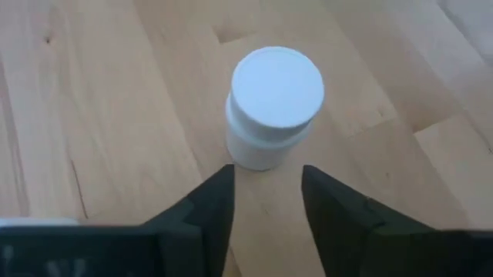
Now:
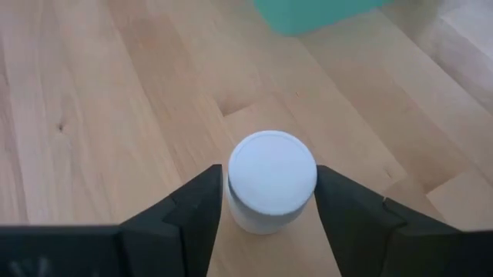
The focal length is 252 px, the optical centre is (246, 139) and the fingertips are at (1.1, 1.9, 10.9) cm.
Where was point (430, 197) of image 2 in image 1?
[417, 136]
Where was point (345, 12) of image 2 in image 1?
out of view
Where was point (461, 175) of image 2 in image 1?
[450, 119]
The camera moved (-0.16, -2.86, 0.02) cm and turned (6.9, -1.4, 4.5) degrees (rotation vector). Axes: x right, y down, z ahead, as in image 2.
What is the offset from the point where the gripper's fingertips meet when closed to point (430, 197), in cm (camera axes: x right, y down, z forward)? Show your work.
Same point in image 1: (417, 136)
Lens distortion: small
Without the rotation = (417, 136) rotated by (-6.9, 1.4, -4.5) degrees = (427, 153)
Parallax in y = 153 - 197 = -44 px
Pixels from centre = 153 - 139 = 14 px
Depth = (focal length * move down - pixels from centre * move ahead) / parallax = (252 * (-2.86) - 14 * 0.02) / (-44) = (-720.72 - 0.28) / (-44) = -721 / (-44) = 16.4 cm
Right of the camera = (x - centre x) * depth / focal length = (430 - 246) * 16.4 / 252 = 12.0 cm
Down from the camera = (y - centre y) * depth / focal length = (197 - 139) * 16.4 / 252 = 3.8 cm
From the fingertips = (right, down, depth) - fingertips = (12.0, 3.8, 16.4) - (1.1, 1.9, 10.9) = (10.9, 1.9, 5.5) cm
Between the fingers? no
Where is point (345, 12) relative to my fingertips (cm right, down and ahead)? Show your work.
Same point in image 1: out of view, so can't triangulate
Depth ~ 23.5 cm
Right of the camera = (x - centre x) * depth / focal length = (345 - 246) * 23.5 / 252 = 9.2 cm
Down from the camera = (y - centre y) * depth / focal length = (12 - 139) * 23.5 / 252 = -11.8 cm
From the fingertips = (right, down, depth) - fingertips = (9.2, -11.8, 23.5) - (1.1, 1.9, 10.9) = (8.1, -13.7, 12.6) cm
Between the fingers? no
